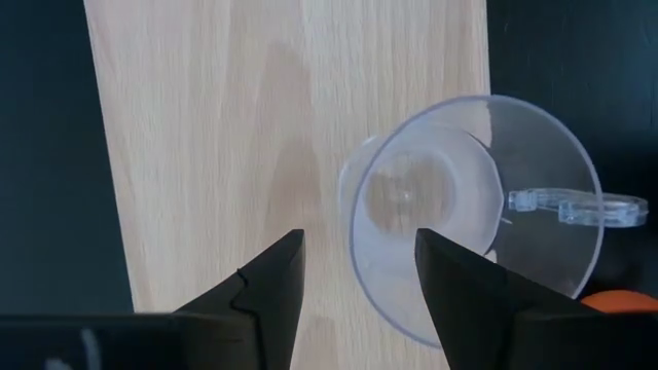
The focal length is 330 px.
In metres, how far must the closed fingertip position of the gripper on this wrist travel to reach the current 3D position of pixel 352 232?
0.07

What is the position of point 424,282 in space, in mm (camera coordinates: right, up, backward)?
(27, -27, -97)

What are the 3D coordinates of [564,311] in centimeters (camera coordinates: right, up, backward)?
(4.0, -2.1, -5.7)

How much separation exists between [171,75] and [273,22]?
5.8 cm

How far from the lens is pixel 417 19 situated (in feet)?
0.56

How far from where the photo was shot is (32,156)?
17.0 cm

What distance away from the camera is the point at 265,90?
0.552 ft

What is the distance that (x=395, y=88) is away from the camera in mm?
172

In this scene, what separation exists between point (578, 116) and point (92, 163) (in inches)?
10.96

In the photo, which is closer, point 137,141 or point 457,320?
point 457,320

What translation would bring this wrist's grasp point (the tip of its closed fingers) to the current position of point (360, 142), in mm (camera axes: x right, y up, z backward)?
(5, 43, -64)

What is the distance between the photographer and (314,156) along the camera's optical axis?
0.566 feet

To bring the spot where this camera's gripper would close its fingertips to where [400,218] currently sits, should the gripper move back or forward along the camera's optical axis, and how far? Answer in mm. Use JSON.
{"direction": "forward", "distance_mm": 69}

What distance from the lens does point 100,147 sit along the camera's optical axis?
169 mm

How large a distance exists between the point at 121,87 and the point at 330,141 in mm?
107

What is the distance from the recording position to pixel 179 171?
0.555 ft

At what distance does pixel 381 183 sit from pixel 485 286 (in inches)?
4.36

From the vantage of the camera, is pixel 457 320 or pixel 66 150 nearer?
pixel 457 320

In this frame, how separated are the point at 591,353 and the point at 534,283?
26 millimetres

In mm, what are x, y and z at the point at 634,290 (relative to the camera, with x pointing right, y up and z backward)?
(212, -71, -230)

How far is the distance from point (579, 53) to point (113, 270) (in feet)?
0.96

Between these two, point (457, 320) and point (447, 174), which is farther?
point (447, 174)

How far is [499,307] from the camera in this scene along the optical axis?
62 millimetres

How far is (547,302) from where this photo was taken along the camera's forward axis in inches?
2.38

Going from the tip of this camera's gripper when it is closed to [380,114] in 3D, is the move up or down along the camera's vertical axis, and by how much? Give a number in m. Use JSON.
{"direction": "up", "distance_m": 0.057}
